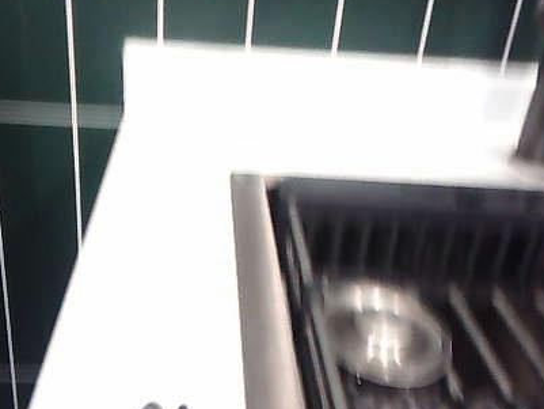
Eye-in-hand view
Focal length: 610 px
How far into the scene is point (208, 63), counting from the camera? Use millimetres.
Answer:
534
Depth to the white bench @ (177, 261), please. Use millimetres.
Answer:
345
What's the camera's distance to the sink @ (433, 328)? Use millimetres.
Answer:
409
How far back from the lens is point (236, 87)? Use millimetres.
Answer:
545
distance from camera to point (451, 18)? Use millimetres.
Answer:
545
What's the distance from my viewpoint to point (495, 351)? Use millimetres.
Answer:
429
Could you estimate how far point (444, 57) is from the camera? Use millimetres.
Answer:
561
